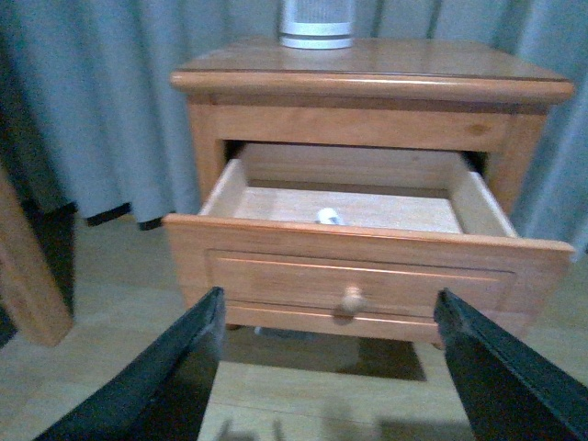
- camera to the dark wooden post at (28, 277) distance pls
Round it.
- Approximately 0.63 m
- From where the camera is, is the spot at pixel (494, 40) the more distant one compared to the spot at pixel (210, 300)? True or false?
- True
- I want to know how far the spot at pixel (491, 399) is from the camera. Round it.
- Approximately 0.08 m
